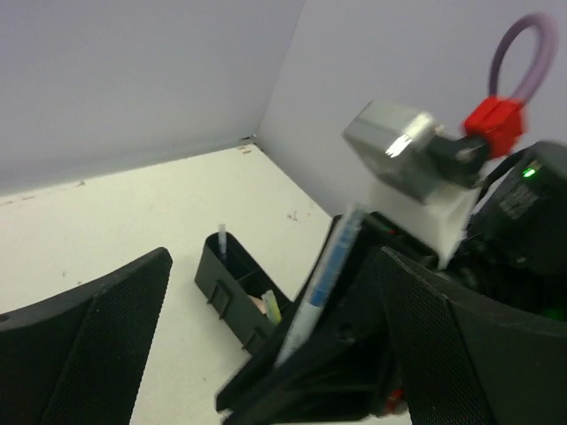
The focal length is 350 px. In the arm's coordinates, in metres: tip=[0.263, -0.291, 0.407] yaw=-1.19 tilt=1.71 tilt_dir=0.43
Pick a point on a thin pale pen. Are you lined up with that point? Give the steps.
Thin pale pen: at (221, 240)
Where the gripper would land if lowered vertically: below the picture
Offset right in the picture ≈ 0.008 m
Offset up in the picture ≈ 0.287 m
Picture right, in the arm's axes = (cos(yaw), sin(yaw)) = (cos(-1.19), sin(-1.19)) = (0.372, -0.928)
Picture up, in the arm's axes = (-sin(yaw), cos(yaw)) = (0.928, 0.372)
Move = offset right × picture right + offset up × picture up = 0.008 × (0.372, -0.928) + 0.287 × (0.928, 0.372) = (0.269, 0.099) m
Target = tip + move = (0.263, -0.291) + (0.269, 0.099) = (0.532, -0.192) m
Length of the move = √(0.269² + 0.099²) = 0.287 m
Lined up (within 0.02 m)? 0.287 ≥ 0.02, so no
